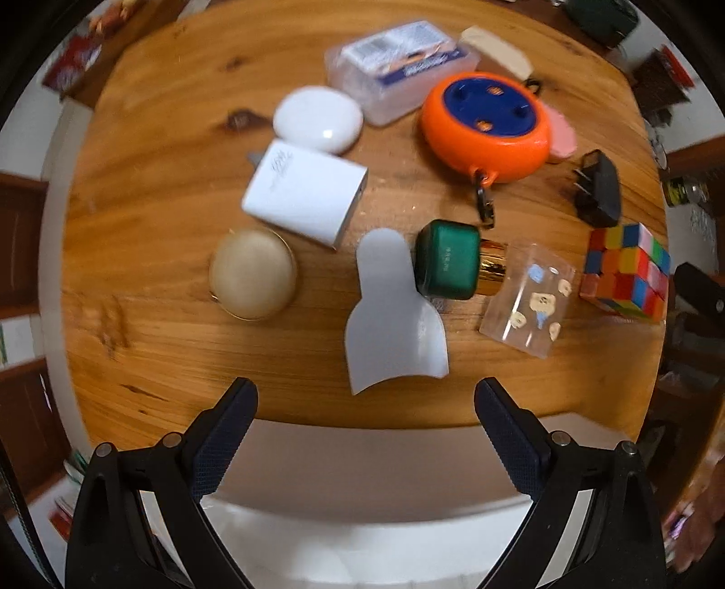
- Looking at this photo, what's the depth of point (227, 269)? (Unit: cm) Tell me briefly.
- Roughly 15.6 cm from the viewpoint.
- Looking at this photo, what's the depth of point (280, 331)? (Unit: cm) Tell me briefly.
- Roughly 18.3 cm from the viewpoint.
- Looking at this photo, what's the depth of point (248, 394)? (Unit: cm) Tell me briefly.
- Roughly 10.1 cm from the viewpoint.
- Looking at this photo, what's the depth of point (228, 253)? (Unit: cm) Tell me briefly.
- Roughly 15.7 cm from the viewpoint.
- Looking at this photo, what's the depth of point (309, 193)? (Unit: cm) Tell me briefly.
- Roughly 14.9 cm from the viewpoint.
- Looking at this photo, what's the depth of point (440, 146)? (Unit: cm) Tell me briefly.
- Roughly 14.5 cm from the viewpoint.
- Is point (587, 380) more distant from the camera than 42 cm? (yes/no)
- no
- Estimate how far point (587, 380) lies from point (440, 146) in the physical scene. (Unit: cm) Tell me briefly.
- 23.6 cm or so.
